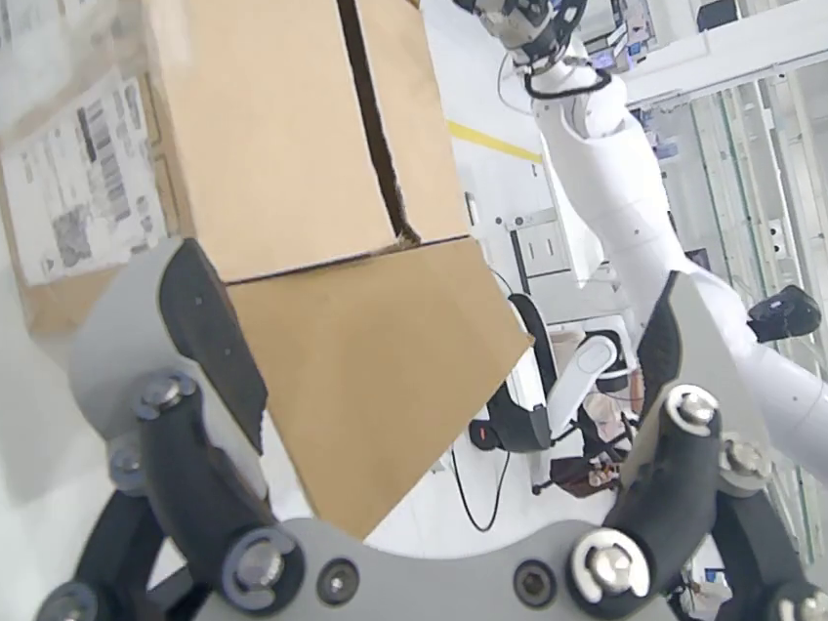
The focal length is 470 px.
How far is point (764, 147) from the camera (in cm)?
606.0
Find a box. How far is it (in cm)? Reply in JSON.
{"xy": [179, 62], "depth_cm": 19.1}
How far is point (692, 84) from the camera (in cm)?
476.0
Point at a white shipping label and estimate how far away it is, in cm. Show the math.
Location: (84, 201)
Opposite edges: (66, 106), (96, 269)
Span in the image = sqrt((96 - 66)^2 + (269 - 106)^2) = 166 px
Physical span: about 7.7 cm
Depth = focal length * physical span / span in the image = 470 * 7.7 / 166 = 21.8 cm
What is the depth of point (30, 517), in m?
0.24
